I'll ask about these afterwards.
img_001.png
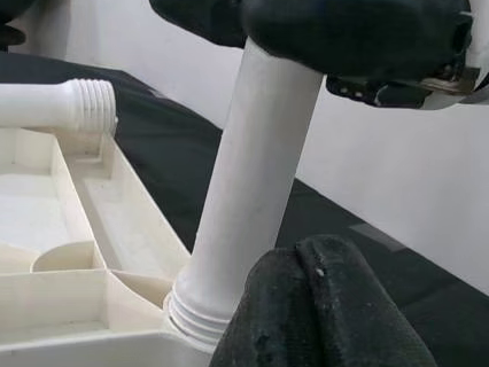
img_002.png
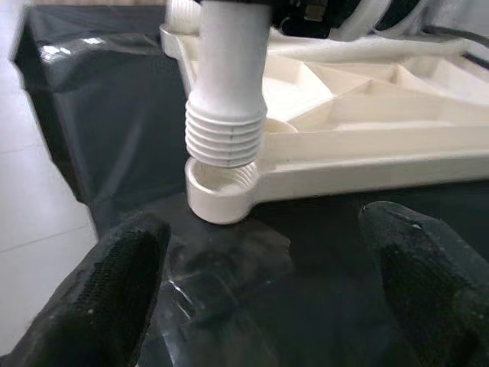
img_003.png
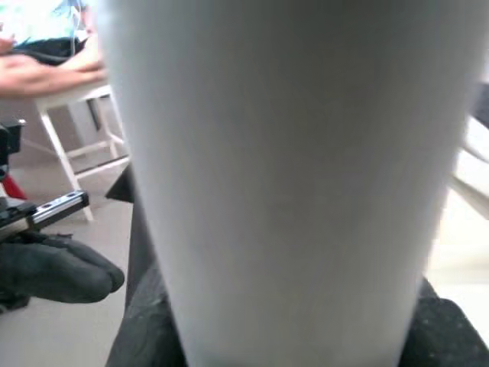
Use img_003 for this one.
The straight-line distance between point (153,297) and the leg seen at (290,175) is 1.7 in.
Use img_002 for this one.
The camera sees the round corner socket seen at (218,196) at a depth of 8.3 in.
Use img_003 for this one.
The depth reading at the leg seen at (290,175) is 1.8 in.
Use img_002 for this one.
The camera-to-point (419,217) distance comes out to 3.1 in.
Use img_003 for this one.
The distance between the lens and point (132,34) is 1.7 in.
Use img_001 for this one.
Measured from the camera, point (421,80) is 6.0 in away.
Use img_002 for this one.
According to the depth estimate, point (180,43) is 15.7 in from the camera.
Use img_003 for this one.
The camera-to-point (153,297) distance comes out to 2.6 in.
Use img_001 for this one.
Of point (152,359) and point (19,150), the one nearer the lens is point (152,359).
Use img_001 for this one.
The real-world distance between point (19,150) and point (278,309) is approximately 13.8 in.
